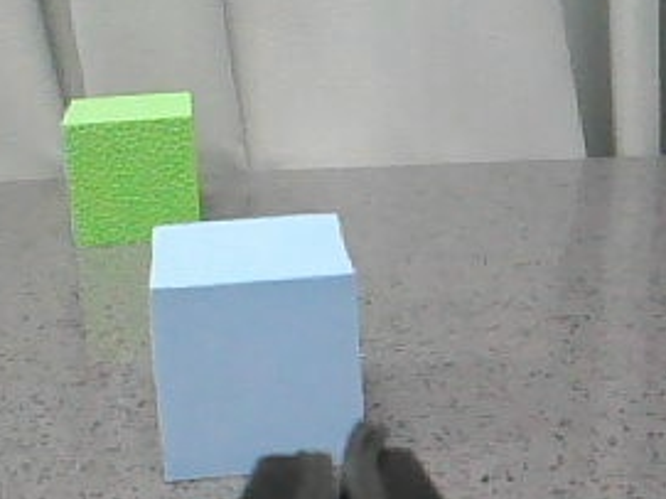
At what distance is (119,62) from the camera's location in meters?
0.678

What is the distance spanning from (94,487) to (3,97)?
39.2 cm

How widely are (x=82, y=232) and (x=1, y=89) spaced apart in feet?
0.521

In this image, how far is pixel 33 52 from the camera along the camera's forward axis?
68.4 centimetres

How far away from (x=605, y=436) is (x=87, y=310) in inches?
8.98

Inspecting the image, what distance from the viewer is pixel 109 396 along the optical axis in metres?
0.415

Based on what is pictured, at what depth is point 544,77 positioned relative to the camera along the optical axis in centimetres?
68.5

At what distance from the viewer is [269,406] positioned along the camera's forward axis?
350 mm

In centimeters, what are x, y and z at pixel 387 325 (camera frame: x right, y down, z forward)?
(2.1, 2.9, 46.4)

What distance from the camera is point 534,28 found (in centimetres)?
67.6

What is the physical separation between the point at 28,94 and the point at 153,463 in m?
0.379

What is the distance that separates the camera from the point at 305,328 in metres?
0.343

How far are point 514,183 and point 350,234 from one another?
4.79 inches

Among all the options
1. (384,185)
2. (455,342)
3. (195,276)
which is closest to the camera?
(195,276)

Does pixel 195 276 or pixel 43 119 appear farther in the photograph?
pixel 43 119

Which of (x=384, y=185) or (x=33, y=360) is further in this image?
(x=384, y=185)

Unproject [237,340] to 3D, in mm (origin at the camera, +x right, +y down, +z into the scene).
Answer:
(-27, 26, 342)

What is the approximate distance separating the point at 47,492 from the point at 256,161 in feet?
1.254

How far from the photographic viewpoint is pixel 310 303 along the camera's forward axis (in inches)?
13.42

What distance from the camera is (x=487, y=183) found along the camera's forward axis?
2.158ft

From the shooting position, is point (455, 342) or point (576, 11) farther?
point (576, 11)

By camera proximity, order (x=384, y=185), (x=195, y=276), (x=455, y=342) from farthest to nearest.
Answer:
(x=384, y=185) → (x=455, y=342) → (x=195, y=276)

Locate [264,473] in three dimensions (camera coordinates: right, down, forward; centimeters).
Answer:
(-0.7, 2.1, 11.4)
